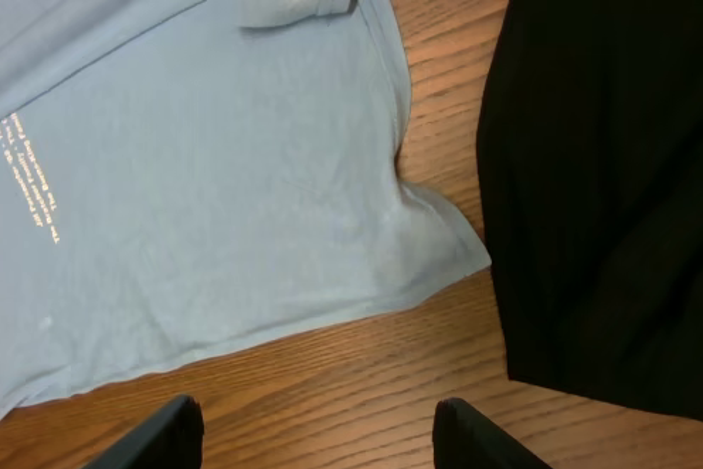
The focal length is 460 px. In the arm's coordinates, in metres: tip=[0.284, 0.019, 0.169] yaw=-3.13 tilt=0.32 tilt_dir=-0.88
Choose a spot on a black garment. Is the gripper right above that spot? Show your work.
Black garment: pixel (627, 128)
Spot straight below the gripper: (380, 258)
Offset right in the image ≈ 0.117 m
Offset up in the image ≈ 0.071 m
Image right, in the arm's axes = (cos(yaw), sin(yaw)) = (cos(-3.13), sin(-3.13)) = (-1.000, -0.012)
Image up, in the arm's axes = (-sin(yaw), cos(yaw)) = (0.012, -1.000)
Move = offset right · image right + offset up · image up = 0.117 · (-1.000, -0.012) + 0.071 · (0.012, -1.000) = (-0.116, -0.072) m
New position = tip + move = (0.284, 0.019) + (-0.116, -0.072) = (0.168, -0.053) m
Length of the move = √((-0.116)² + (-0.072)²) = 0.137 m
Lined up (within 0.02 m)? 0.137 ≥ 0.02, so no
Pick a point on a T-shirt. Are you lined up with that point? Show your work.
T-shirt: pixel (173, 220)
Spot straight below the gripper: (380, 258)
Offset right in the image ≈ -0.132 m
Offset up in the image ≈ 0.019 m
Image right, in the arm's axes = (cos(yaw), sin(yaw)) = (cos(-3.13), sin(-3.13)) = (-1.000, -0.012)
Image up, in the arm's axes = (-sin(yaw), cos(yaw)) = (0.012, -1.000)
Move = offset right · image right + offset up · image up = -0.132 · (-1.000, -0.012) + 0.019 · (0.012, -1.000) = (0.132, -0.017) m
New position = tip + move = (0.284, 0.019) + (0.132, -0.017) = (0.416, 0.002) m
Length of the move = √(0.132² + (-0.017)²) = 0.133 m
Lined up (within 0.02 m)? 0.133 ≥ 0.02, so no
